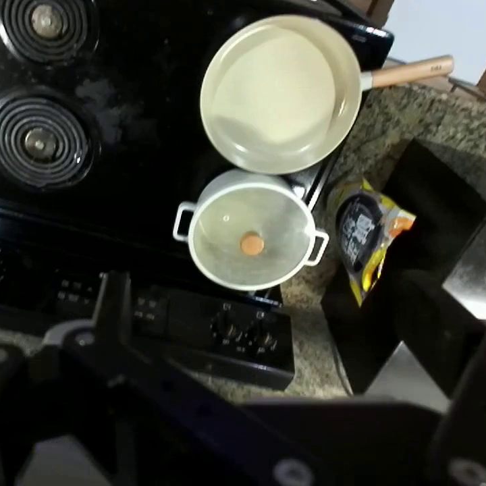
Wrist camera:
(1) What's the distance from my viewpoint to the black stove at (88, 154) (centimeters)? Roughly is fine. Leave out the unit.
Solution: 91
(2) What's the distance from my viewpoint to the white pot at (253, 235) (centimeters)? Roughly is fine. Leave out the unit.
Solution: 90
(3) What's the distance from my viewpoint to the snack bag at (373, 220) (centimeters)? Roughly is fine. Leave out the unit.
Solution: 87
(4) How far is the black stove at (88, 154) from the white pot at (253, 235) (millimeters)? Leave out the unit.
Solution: 337
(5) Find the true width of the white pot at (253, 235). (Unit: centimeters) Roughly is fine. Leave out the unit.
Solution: 22
